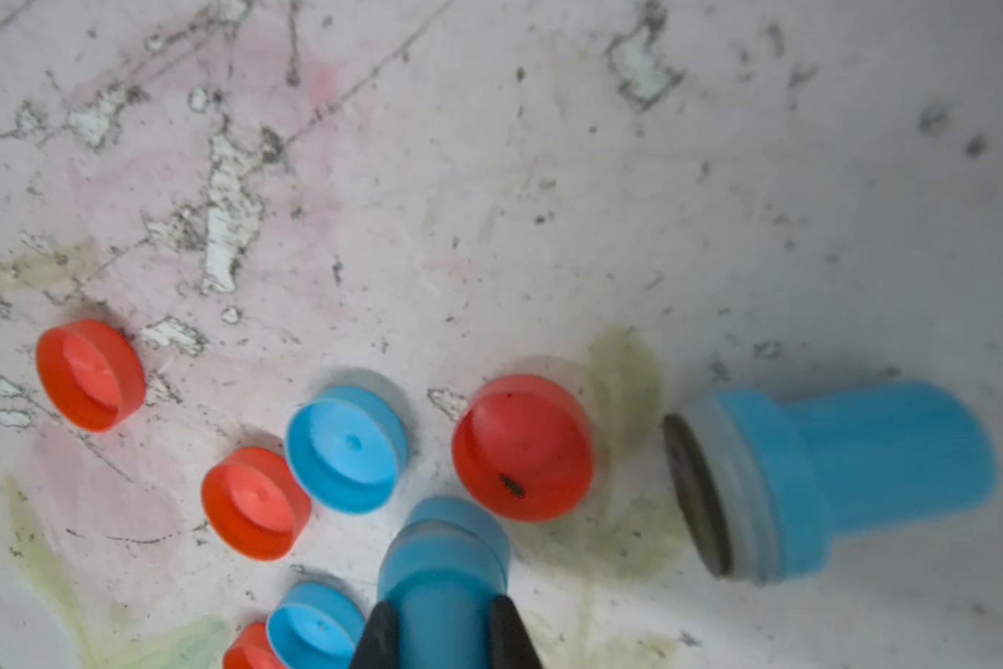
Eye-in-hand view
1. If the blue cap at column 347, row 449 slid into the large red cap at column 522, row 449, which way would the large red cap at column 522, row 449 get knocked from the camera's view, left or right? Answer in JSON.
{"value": "right"}
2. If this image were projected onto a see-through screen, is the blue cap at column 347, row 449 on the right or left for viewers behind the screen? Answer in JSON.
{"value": "right"}
